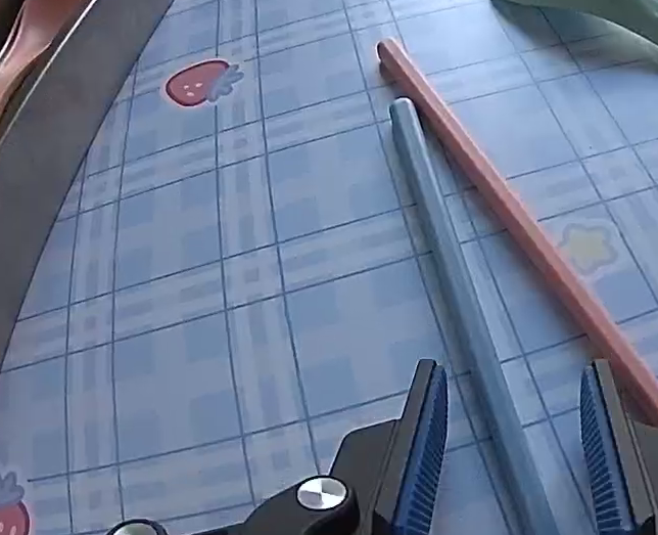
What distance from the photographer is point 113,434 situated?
151 mm

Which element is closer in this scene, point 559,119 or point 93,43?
point 559,119

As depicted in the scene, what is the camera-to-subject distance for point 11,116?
168 mm

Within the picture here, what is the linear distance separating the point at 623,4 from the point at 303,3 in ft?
0.400

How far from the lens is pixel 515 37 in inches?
7.67

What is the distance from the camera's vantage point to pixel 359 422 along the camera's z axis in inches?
5.40

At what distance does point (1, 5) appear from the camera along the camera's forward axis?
0.819ft

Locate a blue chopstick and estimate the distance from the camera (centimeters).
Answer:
[458, 271], 14.7 centimeters

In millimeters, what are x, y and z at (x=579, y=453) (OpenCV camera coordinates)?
(50, 40, 120)

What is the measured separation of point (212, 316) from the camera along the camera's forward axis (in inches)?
6.39

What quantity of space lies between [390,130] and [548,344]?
0.082 metres

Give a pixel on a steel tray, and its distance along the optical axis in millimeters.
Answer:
[44,189], 188 millimeters

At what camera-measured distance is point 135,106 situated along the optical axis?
0.722 ft

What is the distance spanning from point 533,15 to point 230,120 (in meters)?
0.111

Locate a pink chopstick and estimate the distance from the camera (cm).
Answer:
(534,242), 14.4 cm

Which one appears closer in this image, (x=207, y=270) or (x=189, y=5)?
(x=207, y=270)

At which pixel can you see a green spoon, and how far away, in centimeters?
(647,26), 17.3 centimeters

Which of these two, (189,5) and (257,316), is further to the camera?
(189,5)

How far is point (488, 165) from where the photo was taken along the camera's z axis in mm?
161

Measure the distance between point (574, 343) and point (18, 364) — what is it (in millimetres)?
153

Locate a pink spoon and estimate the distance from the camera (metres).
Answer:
(3,77), 0.218 metres

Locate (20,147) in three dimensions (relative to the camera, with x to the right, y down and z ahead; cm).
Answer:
(-9.6, -3.2, 17.3)
